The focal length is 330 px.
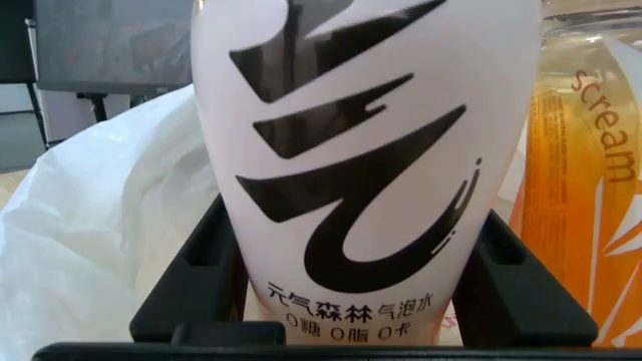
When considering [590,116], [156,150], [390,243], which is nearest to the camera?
[390,243]

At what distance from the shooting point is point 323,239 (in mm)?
67

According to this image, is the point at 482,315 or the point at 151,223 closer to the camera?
the point at 482,315

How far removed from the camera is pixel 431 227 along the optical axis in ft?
0.22

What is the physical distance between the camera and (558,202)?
0.11 m

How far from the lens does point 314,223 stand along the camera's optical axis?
66 millimetres

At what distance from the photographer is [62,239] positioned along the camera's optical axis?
11.0cm

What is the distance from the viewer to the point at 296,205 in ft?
0.21

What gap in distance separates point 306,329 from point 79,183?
0.10 meters

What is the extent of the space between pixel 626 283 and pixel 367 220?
100mm

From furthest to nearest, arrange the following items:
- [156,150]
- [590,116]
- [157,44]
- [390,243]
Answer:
[157,44] > [156,150] > [590,116] > [390,243]

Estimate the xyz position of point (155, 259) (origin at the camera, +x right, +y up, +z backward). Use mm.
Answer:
(-70, -33, -138)

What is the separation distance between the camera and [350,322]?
79mm

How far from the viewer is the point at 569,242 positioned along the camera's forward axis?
0.364 ft

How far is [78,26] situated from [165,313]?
61.1 centimetres

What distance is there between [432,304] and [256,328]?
0.04 meters

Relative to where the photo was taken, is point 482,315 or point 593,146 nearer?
point 482,315

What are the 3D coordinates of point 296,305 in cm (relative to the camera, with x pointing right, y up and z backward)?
(-0.6, -3.0, -8.0)

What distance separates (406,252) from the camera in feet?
0.23

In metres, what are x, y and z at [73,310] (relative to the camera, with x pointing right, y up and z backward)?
(-0.079, -0.041, -0.103)

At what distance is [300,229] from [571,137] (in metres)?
0.10

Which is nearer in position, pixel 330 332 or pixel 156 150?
pixel 330 332

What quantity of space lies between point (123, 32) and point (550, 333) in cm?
59.4
